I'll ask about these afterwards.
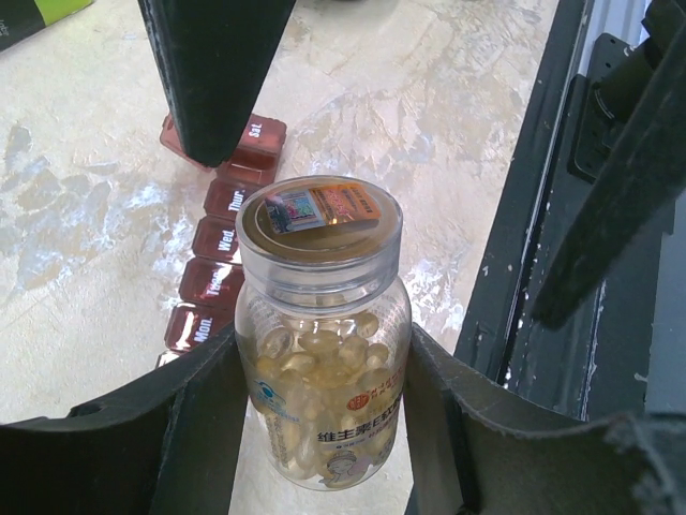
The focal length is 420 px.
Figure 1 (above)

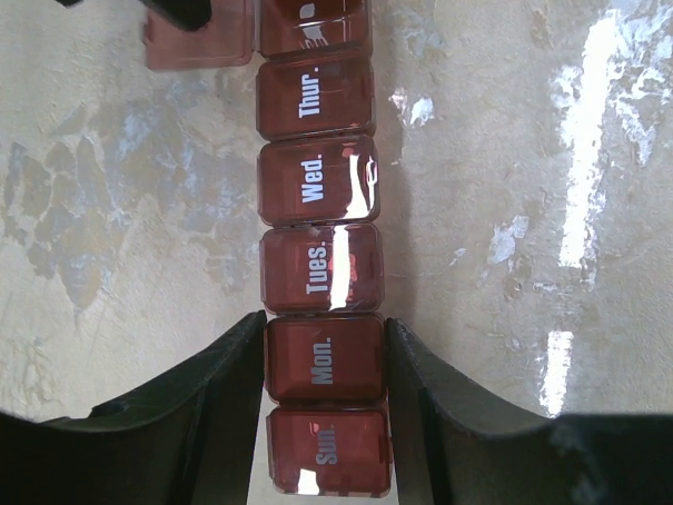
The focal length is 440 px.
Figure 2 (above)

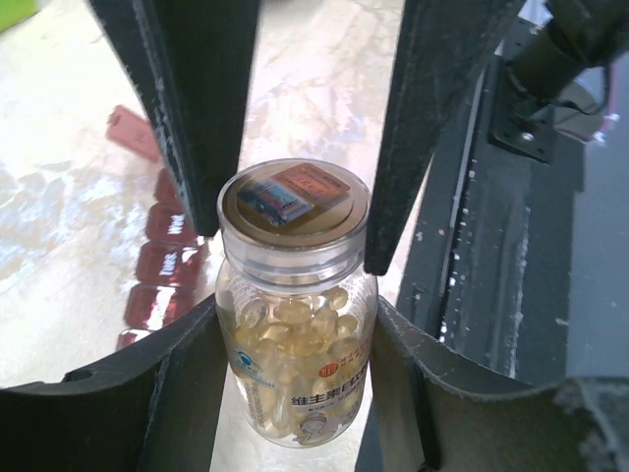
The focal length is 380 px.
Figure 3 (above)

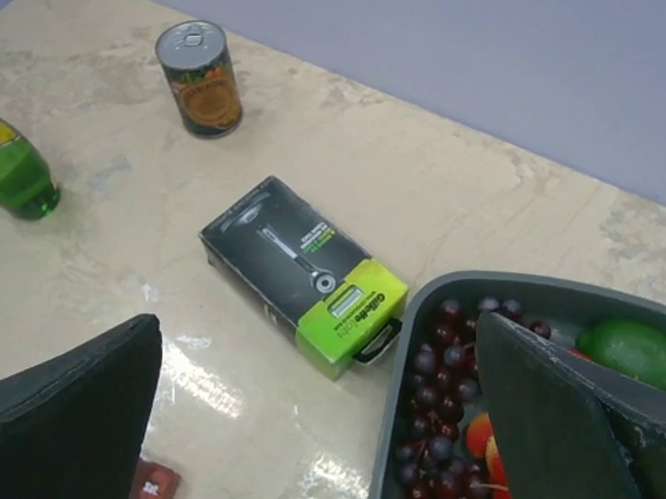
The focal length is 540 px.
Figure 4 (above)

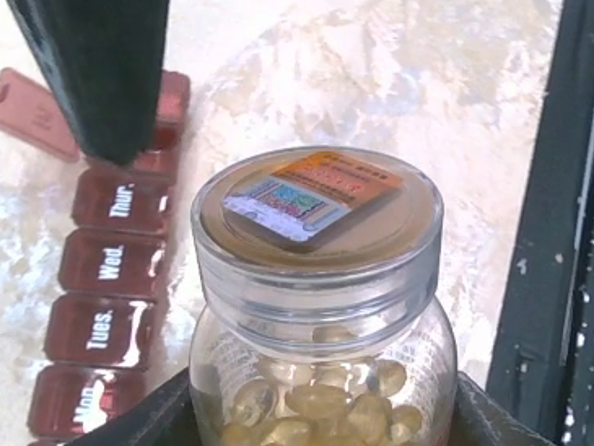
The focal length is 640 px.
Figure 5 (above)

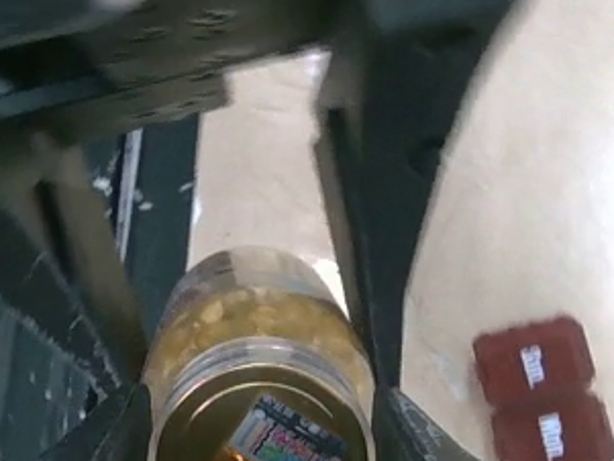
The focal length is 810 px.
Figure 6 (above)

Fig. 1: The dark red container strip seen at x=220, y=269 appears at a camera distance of 10.0 inches.
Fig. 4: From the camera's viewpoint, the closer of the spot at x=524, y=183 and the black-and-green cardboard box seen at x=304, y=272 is the black-and-green cardboard box seen at x=304, y=272.
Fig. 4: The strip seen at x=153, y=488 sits 16.7 inches from the camera.
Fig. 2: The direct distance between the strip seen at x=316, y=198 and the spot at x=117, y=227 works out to 4.8 inches.
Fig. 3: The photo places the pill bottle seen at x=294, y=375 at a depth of 4.3 inches.
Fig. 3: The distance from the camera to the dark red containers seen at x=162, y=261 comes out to 9.8 inches.
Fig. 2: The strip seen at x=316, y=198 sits 5.4 inches from the camera.
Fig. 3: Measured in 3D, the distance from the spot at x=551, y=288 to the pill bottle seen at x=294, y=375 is 12.2 inches.
